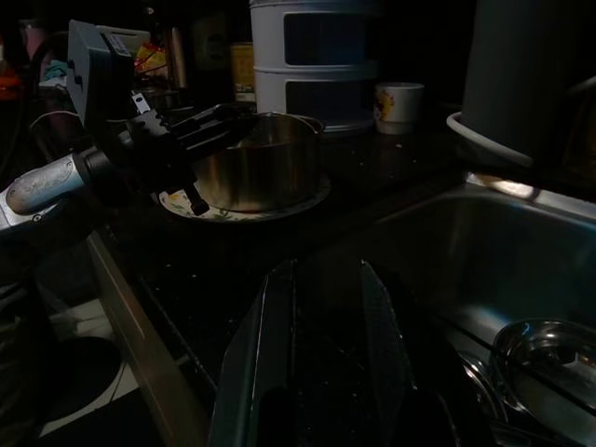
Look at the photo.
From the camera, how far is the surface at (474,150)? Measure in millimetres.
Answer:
approximately 521 millimetres
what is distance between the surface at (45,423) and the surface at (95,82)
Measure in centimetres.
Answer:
approximately 114.0 centimetres
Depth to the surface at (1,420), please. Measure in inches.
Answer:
approximately 36.0 inches
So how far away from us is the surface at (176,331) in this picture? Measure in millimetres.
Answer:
approximately 245 millimetres
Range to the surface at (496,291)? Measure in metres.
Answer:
approximately 0.513 metres
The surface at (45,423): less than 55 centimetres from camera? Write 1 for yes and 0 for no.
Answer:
0
